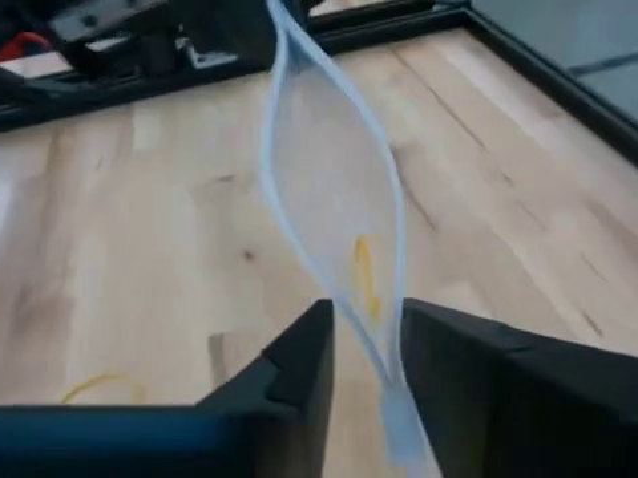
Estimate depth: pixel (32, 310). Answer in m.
Depth: 0.306 m.

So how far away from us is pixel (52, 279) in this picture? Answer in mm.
I'd estimate 323 mm.

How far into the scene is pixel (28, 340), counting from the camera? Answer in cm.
Roughly 28.9 cm from the viewpoint.

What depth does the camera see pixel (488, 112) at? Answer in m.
I'd say 0.412 m.

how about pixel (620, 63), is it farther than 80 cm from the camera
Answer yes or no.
Yes.

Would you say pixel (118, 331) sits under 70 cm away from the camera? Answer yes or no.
Yes.

